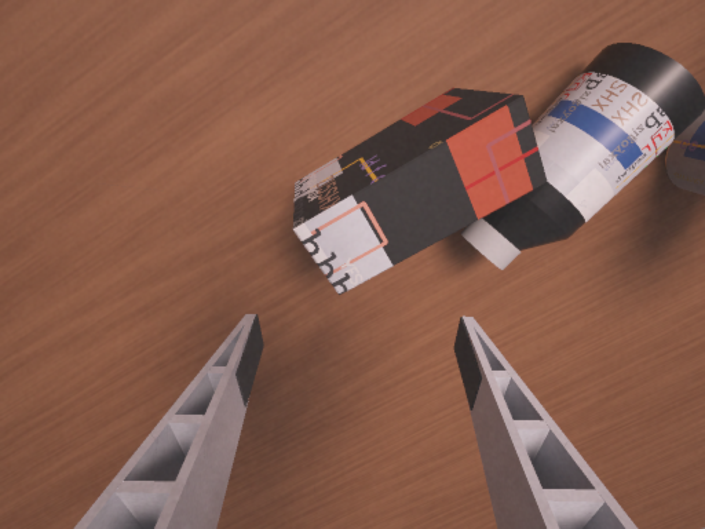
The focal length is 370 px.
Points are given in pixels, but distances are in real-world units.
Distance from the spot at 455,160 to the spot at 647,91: 0.091 metres
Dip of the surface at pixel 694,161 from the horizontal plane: 90°
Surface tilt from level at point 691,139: 90°
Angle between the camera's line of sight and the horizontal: 61°
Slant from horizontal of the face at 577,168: 27°
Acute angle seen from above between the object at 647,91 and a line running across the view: 51°
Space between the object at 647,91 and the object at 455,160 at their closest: 0.005 metres
